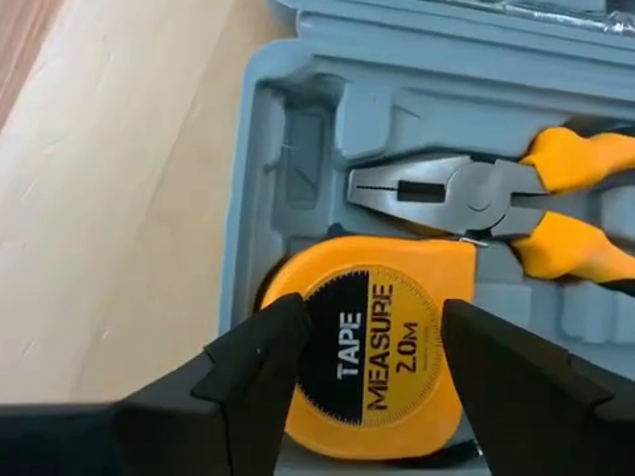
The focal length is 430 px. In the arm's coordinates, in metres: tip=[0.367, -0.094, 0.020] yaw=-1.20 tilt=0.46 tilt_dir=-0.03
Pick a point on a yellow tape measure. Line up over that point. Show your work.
Yellow tape measure: pixel (368, 396)
Where the gripper would land: (379, 316)
Offset right in the picture ≈ -0.005 m
Offset up in the picture ≈ -0.018 m
Picture right, in the arm's axes = (cos(yaw), sin(yaw)) = (cos(-1.20), sin(-1.20)) = (0.362, -0.932)
Picture up, in the arm's axes = (-sin(yaw), cos(yaw)) = (0.932, 0.362)
Move = offset right × picture right + offset up × picture up = -0.005 × (0.362, -0.932) + (-0.018) × (0.932, 0.362) = (-0.019, -0.002) m
New position = tip + move = (0.367, -0.094) + (-0.019, -0.002) = (0.348, -0.096) m
Distance to move = √((-0.019)² + (-0.002)²) = 0.019 m
Already lined up (within 0.02 m)? 0.019 < 0.02, so yes
